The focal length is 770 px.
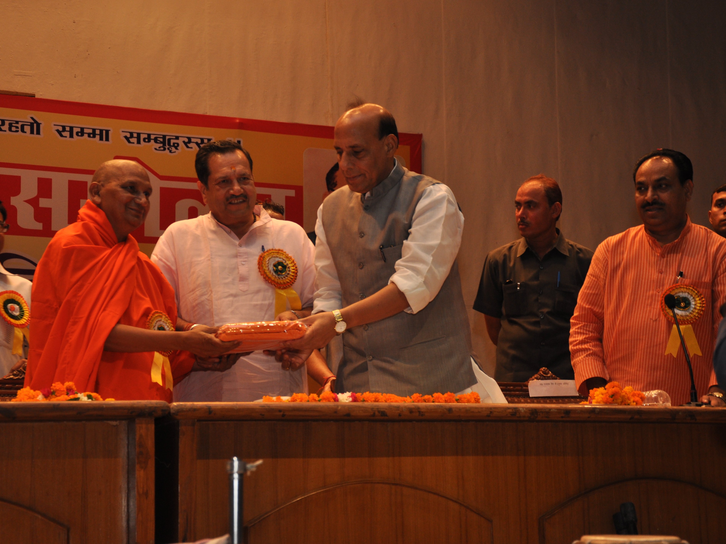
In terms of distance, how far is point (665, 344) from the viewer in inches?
118

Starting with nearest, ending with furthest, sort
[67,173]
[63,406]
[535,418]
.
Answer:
[63,406] → [535,418] → [67,173]

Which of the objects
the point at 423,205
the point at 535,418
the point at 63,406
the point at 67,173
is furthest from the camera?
the point at 67,173

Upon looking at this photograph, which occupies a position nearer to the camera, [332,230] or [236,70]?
[332,230]

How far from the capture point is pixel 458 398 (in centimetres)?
220

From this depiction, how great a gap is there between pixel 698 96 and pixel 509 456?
532cm

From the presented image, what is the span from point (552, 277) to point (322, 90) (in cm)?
215

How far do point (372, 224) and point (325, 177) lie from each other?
242cm

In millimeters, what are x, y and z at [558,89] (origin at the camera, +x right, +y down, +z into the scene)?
(1514, -1410, 5944)

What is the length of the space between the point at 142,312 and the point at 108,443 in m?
1.18

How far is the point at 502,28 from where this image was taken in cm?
582

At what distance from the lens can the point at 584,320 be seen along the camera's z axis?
3235mm

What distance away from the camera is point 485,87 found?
226 inches

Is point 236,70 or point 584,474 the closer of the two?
point 584,474

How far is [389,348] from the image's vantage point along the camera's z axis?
2.63 m

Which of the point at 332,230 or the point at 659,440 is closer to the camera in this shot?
the point at 659,440

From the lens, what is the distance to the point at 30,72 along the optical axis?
4.61 meters

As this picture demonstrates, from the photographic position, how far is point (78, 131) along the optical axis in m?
4.58

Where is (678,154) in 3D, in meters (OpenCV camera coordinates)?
(1.33, -0.50, 3.25)

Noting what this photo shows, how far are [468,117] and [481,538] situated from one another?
423cm

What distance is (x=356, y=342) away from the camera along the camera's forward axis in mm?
2697

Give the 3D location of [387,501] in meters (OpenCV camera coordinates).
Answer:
(0.06, 0.55, 1.83)

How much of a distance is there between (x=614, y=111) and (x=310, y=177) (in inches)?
104
